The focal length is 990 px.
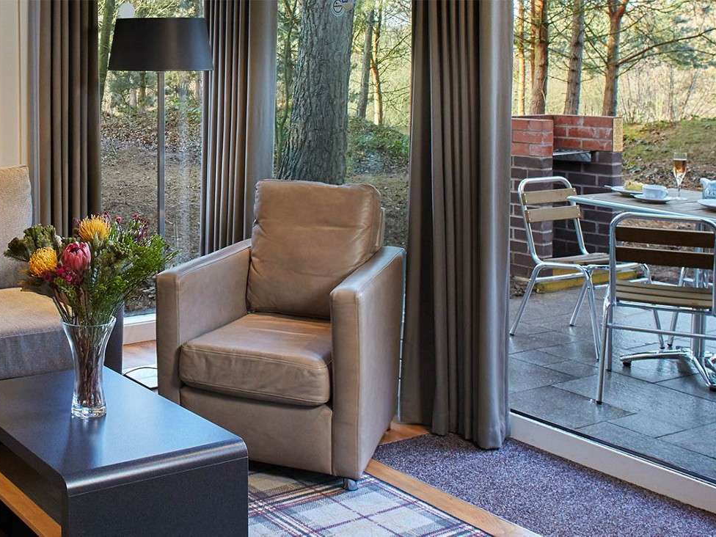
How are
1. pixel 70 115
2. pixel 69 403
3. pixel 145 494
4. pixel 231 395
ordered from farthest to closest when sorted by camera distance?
pixel 70 115 > pixel 231 395 > pixel 69 403 > pixel 145 494

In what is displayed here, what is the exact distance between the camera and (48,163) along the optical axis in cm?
449

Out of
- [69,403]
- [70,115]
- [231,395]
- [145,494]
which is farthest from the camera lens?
[70,115]

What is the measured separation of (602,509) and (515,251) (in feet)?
3.71

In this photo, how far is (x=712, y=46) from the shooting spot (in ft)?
9.85

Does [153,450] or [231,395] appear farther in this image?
[231,395]

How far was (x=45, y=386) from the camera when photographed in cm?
300

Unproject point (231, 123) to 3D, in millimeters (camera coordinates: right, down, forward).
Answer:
(-640, -733, 4994)

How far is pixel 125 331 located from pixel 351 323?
2232 millimetres

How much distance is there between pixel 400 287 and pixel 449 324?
0.24 m

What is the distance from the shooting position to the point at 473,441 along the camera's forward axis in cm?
383

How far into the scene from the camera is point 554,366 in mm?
3855

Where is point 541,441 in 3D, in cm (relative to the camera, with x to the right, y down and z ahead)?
(69, 66, 376)

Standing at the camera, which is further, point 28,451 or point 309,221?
point 309,221

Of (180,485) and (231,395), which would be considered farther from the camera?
(231,395)

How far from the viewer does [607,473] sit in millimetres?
3506

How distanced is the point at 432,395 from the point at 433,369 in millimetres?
109

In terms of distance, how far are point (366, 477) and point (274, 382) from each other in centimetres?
50

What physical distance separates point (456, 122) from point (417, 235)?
18.7 inches

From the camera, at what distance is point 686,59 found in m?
3.07

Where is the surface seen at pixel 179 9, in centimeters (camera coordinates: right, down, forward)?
(-93, -134, 511)

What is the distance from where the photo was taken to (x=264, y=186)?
4.08 metres

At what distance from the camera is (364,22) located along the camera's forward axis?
447 cm
